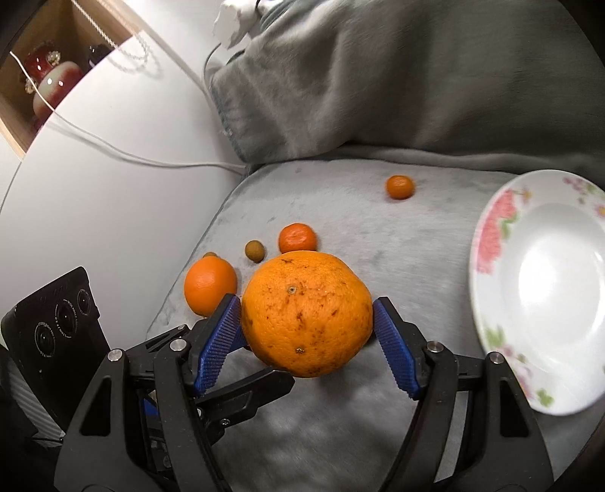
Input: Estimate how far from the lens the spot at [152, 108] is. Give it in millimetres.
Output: around 287 mm
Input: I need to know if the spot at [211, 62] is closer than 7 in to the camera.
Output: no
